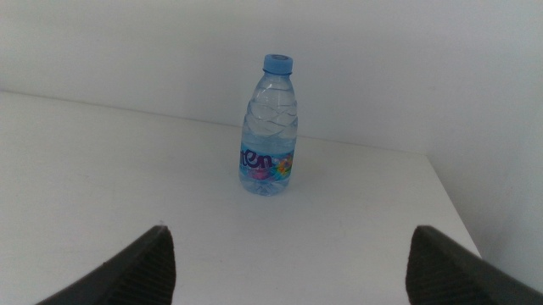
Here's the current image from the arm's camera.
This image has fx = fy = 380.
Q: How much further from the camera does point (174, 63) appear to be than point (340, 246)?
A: 8 inches.
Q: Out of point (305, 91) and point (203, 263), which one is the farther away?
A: Point (305, 91).
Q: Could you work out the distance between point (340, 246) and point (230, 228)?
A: 5 inches.
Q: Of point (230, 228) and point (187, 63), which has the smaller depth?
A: Point (230, 228).
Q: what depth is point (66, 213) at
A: 16 inches.
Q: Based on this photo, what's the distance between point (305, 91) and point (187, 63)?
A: 8 inches.
